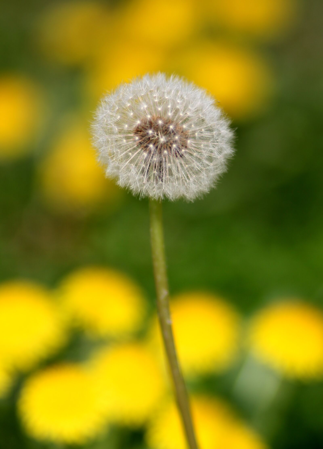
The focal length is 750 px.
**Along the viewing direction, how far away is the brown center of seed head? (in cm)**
22.9 cm, roughly.

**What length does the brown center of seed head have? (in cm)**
Roughly 1.7 cm.

